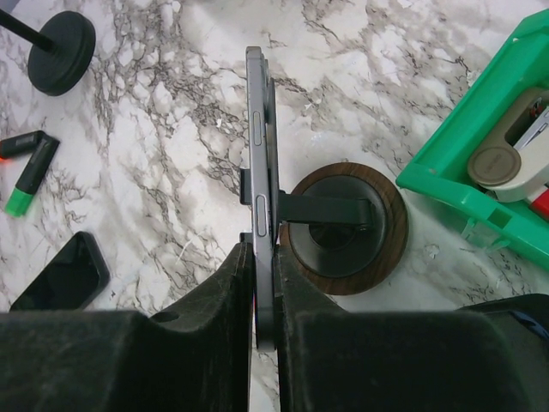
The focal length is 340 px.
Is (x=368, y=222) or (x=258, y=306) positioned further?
(x=368, y=222)

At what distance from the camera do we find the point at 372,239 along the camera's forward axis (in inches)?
8.73

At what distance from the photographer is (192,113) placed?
0.327 meters

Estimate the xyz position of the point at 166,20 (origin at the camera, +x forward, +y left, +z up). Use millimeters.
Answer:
(369, 122, 209)

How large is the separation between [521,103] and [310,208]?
130 mm

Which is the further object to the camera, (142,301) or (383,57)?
(142,301)

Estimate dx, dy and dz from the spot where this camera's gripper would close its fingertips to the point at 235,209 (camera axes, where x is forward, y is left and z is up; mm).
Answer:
(137, 29, 18)

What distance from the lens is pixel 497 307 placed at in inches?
4.72

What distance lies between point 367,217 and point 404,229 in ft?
0.086

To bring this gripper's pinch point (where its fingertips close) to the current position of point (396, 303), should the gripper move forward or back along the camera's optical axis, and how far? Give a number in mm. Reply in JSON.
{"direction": "forward", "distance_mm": 72}

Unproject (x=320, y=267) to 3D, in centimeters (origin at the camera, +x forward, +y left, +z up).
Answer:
(23.4, -3.0, -4.1)

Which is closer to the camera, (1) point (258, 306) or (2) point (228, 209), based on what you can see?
(1) point (258, 306)

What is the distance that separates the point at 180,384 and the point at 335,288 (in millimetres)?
195

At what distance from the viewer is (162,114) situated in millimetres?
343

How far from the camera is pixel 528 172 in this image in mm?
174

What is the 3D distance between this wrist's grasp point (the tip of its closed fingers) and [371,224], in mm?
95

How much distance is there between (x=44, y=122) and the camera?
0.432 m

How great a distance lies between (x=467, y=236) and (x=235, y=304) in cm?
17.2

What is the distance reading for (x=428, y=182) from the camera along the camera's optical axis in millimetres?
174

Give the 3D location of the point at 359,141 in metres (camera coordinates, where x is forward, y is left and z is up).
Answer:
(0.252, -0.062, 0.050)

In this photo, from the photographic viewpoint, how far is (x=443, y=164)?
0.181 m

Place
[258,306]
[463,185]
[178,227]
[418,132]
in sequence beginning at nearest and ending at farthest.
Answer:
[258,306]
[463,185]
[418,132]
[178,227]

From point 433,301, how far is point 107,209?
0.316m

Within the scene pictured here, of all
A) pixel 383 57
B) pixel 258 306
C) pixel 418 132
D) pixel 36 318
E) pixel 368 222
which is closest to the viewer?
pixel 36 318

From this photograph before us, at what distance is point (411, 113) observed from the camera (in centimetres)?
24.0

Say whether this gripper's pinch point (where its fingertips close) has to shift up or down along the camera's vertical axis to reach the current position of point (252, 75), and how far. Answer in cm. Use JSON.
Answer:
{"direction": "up", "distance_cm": 8.4}

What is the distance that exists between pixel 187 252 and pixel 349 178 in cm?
15.6
